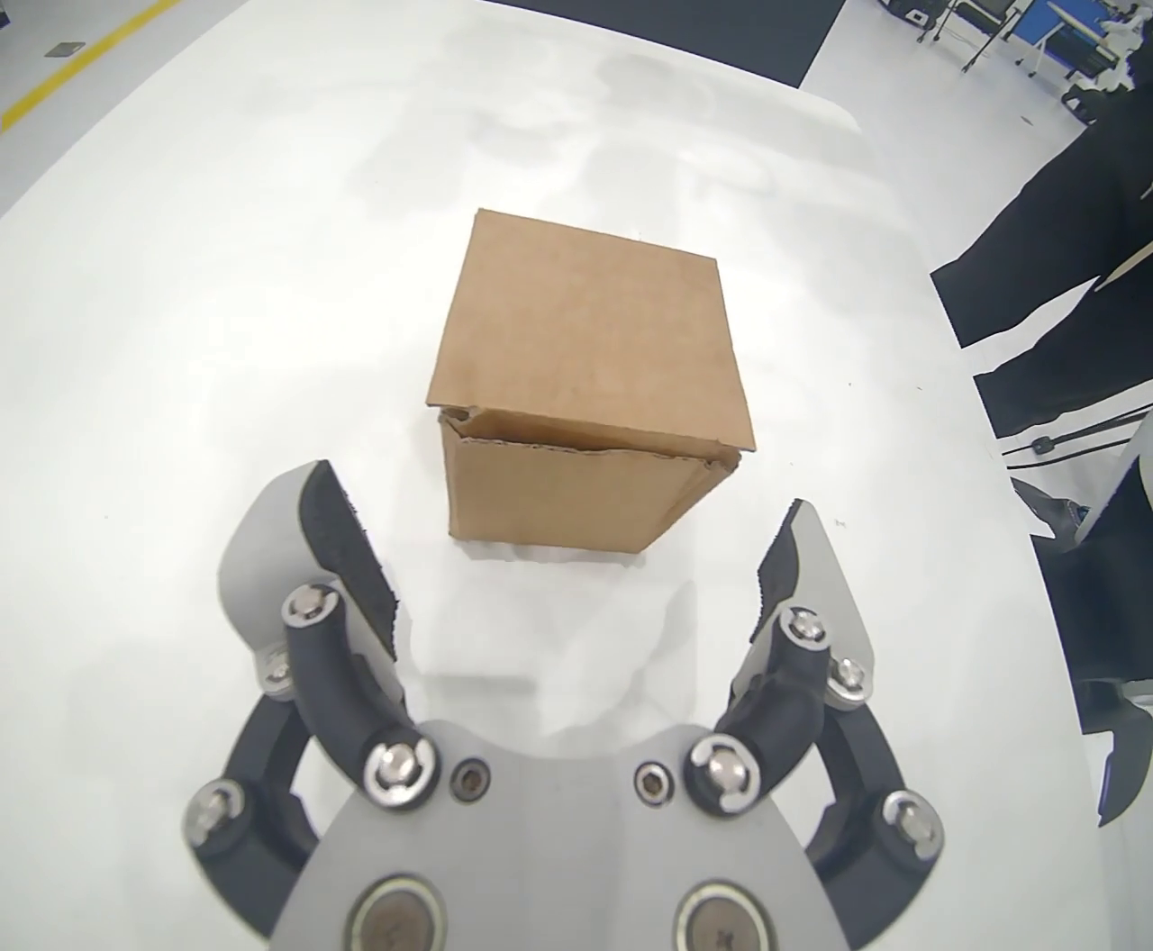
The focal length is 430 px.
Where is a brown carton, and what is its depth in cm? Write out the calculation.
Location: (586, 391)
Edges: (436, 366), (751, 431)
Size in the image = √((751 - 436)² + (431 - 366)²) = 322 px
Physical size ≈ 7.9 cm
Distance = focal length × physical size / size in the image = 430 × 7.9 / 322 = 10.5 cm
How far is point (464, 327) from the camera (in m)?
0.111
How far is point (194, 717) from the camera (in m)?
0.131
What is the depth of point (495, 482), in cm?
12.5
